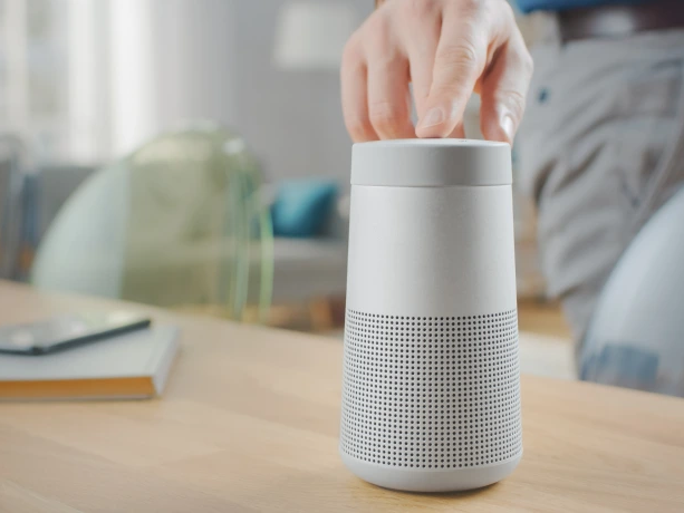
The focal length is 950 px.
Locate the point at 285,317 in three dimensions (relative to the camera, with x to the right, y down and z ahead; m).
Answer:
(-0.27, 0.29, 4.58)

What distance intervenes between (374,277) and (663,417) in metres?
0.23

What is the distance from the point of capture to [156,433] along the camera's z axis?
0.53m

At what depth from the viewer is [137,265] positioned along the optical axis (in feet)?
3.92

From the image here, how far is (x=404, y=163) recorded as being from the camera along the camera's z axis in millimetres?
400

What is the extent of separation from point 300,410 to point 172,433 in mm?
84

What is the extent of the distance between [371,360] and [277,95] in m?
6.01

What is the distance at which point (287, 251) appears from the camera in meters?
4.19

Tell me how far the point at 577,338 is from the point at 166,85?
501cm

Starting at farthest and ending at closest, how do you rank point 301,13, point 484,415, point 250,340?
point 301,13
point 250,340
point 484,415

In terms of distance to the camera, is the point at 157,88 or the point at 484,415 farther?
the point at 157,88

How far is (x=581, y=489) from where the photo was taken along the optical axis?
43 cm

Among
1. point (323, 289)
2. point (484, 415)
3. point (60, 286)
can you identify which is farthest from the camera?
point (323, 289)

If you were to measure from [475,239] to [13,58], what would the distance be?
5608 mm

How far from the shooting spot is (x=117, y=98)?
5.75m

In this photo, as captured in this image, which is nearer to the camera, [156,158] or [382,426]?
[382,426]

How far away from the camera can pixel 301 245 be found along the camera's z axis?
4.31 metres

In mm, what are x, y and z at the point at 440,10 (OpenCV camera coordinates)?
(56, -141, 546)

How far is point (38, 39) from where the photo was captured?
554 centimetres

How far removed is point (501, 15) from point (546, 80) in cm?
79

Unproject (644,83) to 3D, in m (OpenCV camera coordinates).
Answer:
(0.38, -0.22, 1.18)

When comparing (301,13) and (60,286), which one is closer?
(60,286)

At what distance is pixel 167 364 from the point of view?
2.19ft
